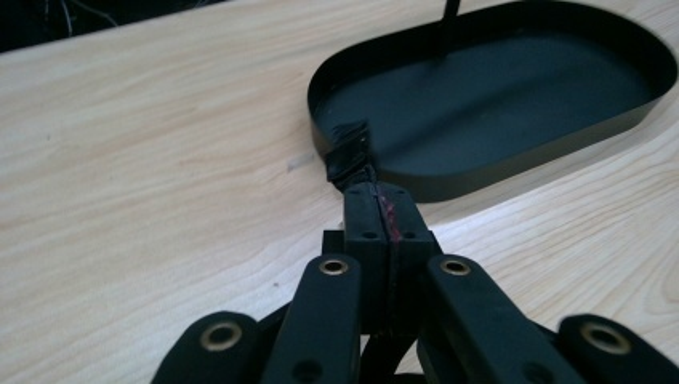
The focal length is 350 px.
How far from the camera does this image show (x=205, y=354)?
5.3 cm

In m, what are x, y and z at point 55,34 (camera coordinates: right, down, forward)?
(-1.082, -0.602, 1.312)

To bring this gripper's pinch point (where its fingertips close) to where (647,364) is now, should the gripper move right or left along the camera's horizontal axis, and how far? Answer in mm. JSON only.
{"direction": "right", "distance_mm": 35}

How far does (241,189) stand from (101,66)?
0.726ft

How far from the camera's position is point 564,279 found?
0.195 meters

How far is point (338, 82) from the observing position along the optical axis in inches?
11.59

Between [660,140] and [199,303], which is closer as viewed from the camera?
[199,303]

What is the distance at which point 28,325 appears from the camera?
0.187 meters

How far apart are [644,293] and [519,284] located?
0.066 m

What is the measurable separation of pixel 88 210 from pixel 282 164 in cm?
13.3

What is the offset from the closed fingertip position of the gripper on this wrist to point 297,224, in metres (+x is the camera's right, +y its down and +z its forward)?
(-0.037, 0.013, 0.108)

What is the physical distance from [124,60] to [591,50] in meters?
0.447

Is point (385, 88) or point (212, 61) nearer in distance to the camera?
point (385, 88)

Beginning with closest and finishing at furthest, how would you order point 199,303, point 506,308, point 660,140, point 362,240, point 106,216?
point 506,308
point 362,240
point 199,303
point 106,216
point 660,140

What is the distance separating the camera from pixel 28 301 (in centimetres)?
19.5

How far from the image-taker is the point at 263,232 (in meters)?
0.218

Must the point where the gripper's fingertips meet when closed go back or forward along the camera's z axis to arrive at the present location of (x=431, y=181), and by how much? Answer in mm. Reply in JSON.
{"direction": "forward", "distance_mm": 96}

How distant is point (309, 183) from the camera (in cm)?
24.1

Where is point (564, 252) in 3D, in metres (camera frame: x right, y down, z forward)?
(0.133, 0.035, 0.205)

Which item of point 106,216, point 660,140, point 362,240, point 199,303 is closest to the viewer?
point 362,240

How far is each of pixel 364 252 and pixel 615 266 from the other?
0.644ft

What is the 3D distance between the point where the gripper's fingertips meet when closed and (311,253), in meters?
0.104

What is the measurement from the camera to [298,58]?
332mm

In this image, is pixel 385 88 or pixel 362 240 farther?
pixel 385 88

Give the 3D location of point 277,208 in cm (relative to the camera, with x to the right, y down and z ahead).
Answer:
(-4.1, 1.1, 22.9)

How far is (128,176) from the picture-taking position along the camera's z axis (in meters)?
0.249

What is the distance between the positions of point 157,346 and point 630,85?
397mm
